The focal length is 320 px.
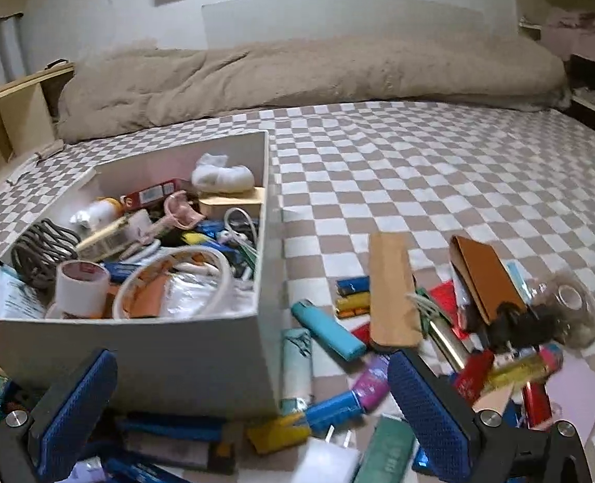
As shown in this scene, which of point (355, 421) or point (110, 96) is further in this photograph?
point (110, 96)

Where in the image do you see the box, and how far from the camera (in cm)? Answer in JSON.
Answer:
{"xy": [146, 363], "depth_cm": 15.7}

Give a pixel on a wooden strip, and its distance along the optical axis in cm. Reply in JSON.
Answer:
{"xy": [391, 298], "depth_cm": 27.0}

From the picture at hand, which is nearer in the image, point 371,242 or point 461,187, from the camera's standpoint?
point 371,242

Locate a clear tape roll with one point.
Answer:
(568, 306)

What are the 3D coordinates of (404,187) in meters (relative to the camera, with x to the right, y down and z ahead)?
(0.168, -0.085, 0.479)

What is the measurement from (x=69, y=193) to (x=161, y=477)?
347 millimetres

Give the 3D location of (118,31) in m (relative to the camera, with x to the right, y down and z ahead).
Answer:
(-0.697, -0.891, 0.961)

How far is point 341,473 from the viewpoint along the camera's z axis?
150mm

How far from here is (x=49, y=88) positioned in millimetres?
858

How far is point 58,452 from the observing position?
50 millimetres

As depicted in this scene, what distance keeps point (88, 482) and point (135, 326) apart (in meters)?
0.141

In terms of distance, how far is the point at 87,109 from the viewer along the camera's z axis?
2.797 ft

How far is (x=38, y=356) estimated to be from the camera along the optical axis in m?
0.158

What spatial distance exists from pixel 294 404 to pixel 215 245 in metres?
0.160

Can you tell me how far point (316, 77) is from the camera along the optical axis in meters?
0.881

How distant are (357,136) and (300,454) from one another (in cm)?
63.3

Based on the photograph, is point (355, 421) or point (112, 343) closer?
point (112, 343)

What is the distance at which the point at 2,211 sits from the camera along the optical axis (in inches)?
20.64

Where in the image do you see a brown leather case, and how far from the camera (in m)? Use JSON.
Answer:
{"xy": [485, 280], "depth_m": 0.247}

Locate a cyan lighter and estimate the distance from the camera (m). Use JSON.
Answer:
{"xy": [329, 329], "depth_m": 0.251}

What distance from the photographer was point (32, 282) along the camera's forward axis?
0.217m

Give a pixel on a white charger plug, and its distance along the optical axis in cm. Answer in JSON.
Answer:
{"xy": [324, 472], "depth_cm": 15.1}
